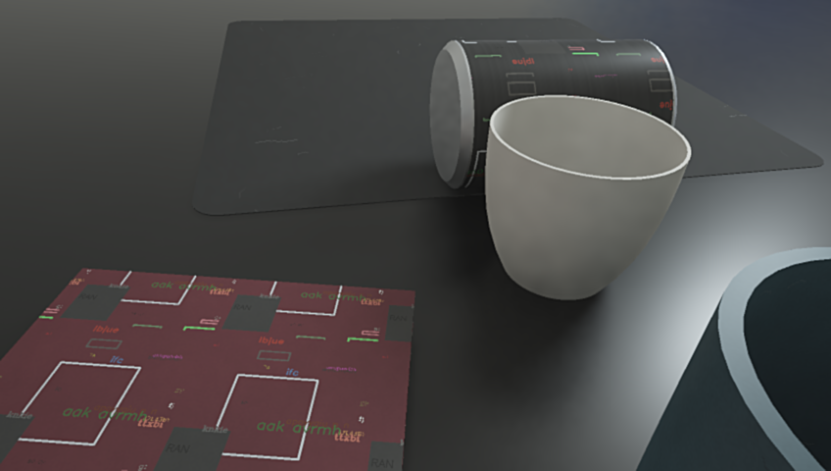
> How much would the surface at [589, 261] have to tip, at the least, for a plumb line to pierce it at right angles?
78°.
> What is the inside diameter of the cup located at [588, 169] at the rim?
7.1 cm.
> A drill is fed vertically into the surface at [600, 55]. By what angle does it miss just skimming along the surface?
70°.
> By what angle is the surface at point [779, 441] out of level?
1°.
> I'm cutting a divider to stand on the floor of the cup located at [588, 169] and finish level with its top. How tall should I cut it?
5.8 cm.
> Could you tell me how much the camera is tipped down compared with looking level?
35°.
